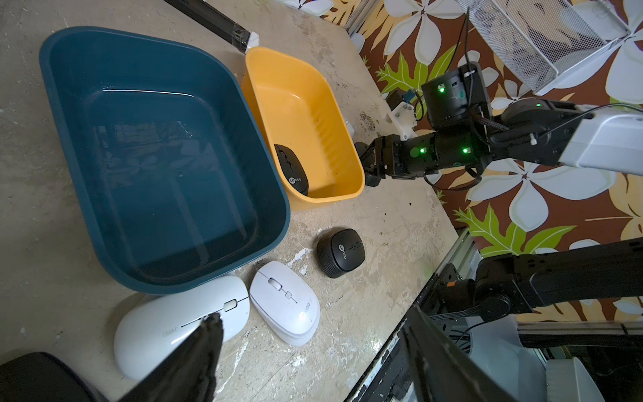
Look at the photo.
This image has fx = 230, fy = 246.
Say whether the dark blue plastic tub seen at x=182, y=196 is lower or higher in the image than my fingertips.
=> The dark blue plastic tub seen at x=182, y=196 is higher in the image.
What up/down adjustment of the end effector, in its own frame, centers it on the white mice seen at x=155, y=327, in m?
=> The gripper's vertical error to the white mice seen at x=155, y=327, expressed in its own frame, is 0.087 meters down.
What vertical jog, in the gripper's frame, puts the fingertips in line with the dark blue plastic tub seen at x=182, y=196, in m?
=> Move 0.026 meters down.
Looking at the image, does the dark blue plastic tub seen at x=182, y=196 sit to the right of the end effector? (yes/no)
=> no
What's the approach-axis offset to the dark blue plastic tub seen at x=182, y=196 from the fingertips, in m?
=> 0.166 meters.
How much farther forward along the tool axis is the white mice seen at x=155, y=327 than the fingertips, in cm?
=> It's 5.9 centimeters.
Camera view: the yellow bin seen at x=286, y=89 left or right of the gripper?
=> Easy: left.
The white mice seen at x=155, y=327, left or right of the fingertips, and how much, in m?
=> My estimate is 0.136 meters to the left.
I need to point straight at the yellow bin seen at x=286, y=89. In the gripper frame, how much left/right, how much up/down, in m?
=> Move the gripper 0.060 meters to the left and 0.066 meters up.
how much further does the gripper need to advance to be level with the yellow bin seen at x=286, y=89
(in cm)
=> Roughly 39.4 centimeters.
